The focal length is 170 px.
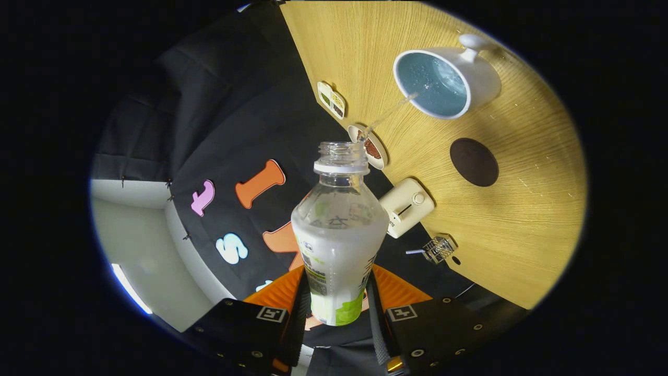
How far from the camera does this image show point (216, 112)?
83.9 centimetres

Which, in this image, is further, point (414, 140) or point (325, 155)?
point (414, 140)

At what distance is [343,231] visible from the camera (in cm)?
8.3

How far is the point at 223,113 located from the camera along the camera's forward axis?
0.84 metres

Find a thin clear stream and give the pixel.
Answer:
(389, 112)

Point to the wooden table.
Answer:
(522, 219)

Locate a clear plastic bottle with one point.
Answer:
(337,230)

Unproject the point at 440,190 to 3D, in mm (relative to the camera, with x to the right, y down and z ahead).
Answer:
(251, -12, 369)

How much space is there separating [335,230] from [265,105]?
1.06 m

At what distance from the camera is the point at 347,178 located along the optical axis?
0.09 metres

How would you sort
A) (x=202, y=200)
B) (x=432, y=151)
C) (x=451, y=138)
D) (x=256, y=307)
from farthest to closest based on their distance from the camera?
(x=202, y=200), (x=432, y=151), (x=451, y=138), (x=256, y=307)

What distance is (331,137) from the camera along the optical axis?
0.77 meters

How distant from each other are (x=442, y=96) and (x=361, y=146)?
0.430 feet

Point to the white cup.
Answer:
[444, 81]

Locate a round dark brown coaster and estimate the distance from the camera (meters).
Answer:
(474, 162), 0.212 meters

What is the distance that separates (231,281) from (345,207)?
3.870ft

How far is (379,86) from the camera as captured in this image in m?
0.28

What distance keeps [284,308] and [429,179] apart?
0.42 metres

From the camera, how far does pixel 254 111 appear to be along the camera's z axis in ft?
2.71

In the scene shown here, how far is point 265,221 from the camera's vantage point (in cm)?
78.1

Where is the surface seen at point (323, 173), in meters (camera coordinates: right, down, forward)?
(-0.008, -0.013, 0.093)

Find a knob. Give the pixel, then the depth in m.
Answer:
[419,198], 0.407 m

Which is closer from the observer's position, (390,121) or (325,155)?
(325,155)
